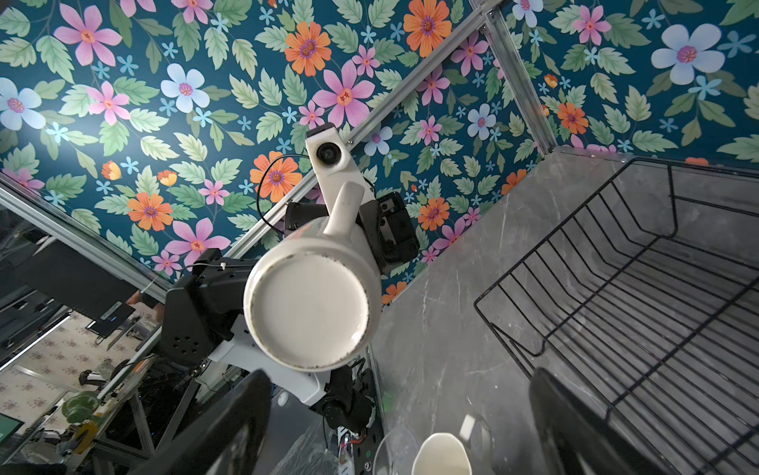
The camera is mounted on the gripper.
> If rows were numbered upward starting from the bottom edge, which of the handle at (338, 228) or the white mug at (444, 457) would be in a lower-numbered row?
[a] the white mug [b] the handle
a
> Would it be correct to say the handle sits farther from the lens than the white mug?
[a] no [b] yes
a
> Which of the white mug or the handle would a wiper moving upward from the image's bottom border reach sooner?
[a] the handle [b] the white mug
b
